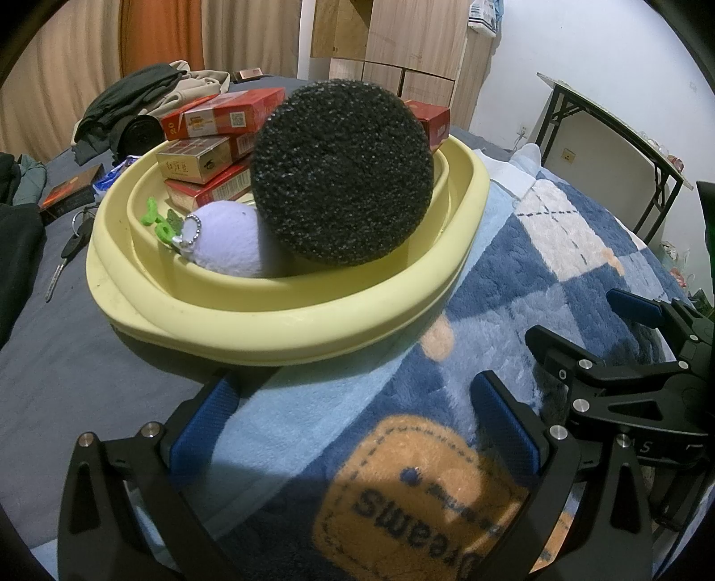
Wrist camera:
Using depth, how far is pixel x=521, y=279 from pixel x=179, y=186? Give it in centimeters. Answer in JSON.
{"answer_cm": 22.7}
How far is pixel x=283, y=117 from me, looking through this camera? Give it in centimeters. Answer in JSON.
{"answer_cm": 6.7}
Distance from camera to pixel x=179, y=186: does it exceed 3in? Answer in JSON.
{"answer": true}
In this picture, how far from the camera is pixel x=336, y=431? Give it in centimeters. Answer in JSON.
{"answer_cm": 8.6}
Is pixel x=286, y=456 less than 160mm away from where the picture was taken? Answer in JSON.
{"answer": true}
